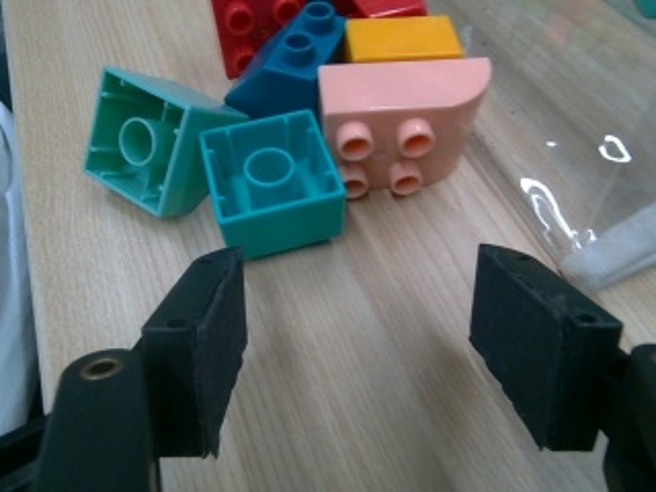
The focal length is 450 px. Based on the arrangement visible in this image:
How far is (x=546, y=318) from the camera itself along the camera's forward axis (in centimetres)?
7.0

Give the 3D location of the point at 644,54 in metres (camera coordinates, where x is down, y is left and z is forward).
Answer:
(-0.076, -0.125, 0.176)

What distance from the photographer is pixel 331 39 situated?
0.133m

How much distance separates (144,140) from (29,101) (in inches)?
2.58

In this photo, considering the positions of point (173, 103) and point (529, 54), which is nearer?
point (173, 103)

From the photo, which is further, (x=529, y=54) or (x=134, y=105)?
(x=529, y=54)

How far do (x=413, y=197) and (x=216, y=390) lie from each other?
0.089m

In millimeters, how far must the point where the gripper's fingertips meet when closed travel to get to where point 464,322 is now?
31

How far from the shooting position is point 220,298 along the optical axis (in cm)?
7.4

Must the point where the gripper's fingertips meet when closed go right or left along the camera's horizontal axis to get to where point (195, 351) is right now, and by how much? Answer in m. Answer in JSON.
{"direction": "left", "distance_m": 0.027}

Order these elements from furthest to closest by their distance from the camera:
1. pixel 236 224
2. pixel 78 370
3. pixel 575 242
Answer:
pixel 575 242 → pixel 236 224 → pixel 78 370

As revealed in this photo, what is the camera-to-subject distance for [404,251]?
0.422 ft

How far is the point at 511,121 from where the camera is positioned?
156 millimetres

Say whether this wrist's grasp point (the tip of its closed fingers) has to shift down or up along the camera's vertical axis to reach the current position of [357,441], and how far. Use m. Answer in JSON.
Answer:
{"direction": "down", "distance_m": 0.036}

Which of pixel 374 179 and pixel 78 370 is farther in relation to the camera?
pixel 374 179

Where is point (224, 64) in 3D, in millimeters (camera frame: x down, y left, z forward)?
(-66, 38, 161)

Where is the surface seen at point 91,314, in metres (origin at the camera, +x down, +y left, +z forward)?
(0.018, 0.063, 0.117)

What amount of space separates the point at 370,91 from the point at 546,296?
7.0 cm

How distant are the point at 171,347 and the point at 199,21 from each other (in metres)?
0.166

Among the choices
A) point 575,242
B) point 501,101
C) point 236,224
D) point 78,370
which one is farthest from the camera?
point 501,101

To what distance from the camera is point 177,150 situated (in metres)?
0.117

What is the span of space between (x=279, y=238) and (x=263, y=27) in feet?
0.260

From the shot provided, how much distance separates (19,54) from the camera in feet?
0.567

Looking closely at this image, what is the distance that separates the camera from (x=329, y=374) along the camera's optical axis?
0.110 m

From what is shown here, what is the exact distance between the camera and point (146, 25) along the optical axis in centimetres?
18.3

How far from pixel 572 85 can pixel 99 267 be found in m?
0.175

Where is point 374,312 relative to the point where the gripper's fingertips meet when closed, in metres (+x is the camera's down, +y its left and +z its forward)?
(0.009, -0.005, 0.006)
